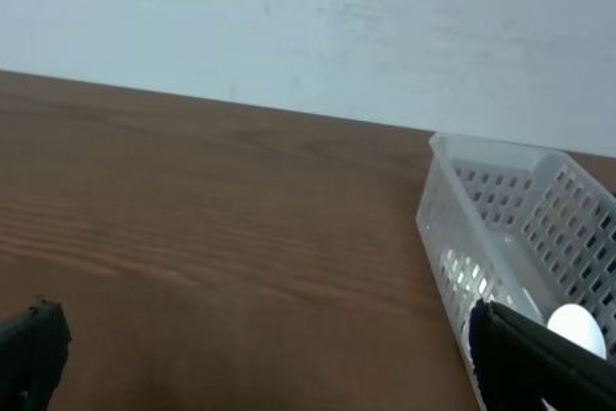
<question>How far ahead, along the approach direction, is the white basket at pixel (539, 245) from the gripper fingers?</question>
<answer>Still 24.9 centimetres.</answer>
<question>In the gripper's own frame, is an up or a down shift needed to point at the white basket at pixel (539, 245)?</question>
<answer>Move down.</answer>
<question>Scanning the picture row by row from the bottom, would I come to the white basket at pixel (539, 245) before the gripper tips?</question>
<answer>No.</answer>
